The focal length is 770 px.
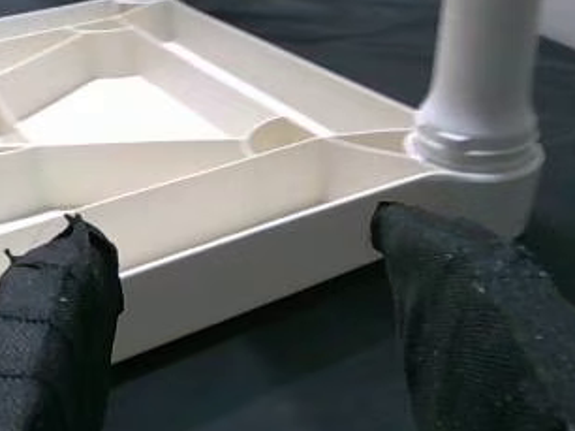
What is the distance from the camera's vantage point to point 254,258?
0.246m

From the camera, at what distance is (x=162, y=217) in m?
0.267

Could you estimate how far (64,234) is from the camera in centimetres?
9.6

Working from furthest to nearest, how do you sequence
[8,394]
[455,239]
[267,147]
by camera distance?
1. [267,147]
2. [455,239]
3. [8,394]

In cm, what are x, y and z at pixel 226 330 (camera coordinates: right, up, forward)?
(-2.0, -3.8, 25.5)

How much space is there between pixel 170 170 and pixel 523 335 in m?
0.252

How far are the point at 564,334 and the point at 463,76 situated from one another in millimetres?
220

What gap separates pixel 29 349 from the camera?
69 millimetres

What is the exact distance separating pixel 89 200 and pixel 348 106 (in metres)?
0.131

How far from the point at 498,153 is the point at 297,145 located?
0.242 feet

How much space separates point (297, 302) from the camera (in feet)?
0.881

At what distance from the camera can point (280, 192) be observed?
11.81 inches

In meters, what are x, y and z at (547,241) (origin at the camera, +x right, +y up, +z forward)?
(0.099, -0.010, 0.308)

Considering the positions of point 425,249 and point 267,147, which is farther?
point 267,147

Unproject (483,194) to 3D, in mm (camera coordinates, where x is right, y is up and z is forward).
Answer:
(71, 8, 291)

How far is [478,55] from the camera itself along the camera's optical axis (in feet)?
0.910

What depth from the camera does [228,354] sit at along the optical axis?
24.6cm

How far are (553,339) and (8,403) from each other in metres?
0.048

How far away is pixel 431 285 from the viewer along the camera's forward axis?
8.9 cm

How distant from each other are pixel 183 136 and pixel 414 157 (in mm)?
150

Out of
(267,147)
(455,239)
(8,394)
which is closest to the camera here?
(8,394)

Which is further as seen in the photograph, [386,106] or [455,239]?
[386,106]

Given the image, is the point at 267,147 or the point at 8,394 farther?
the point at 267,147
